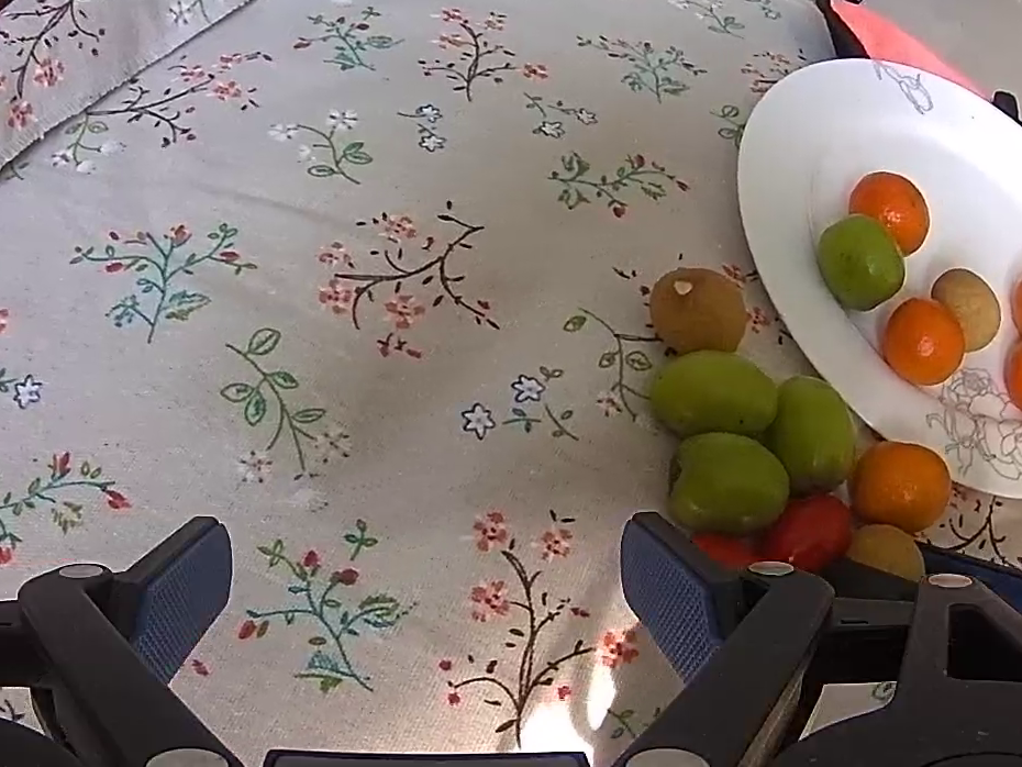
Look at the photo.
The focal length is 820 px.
How wide does the green fruit at (700, 389) measure?
[1] 36 millimetres
[2] 57 millimetres
[3] 23 millimetres
Answer:
[3] 23 millimetres
What's the distance to the orange at (920, 340) from the camera position?
[1] 505 millimetres
[2] 239 millimetres
[3] 113 millimetres
Answer:
[2] 239 millimetres
Pick the nearer of the white plate and the green fruit at (700, 389).
[1] the green fruit
[2] the white plate
Answer:
[1] the green fruit
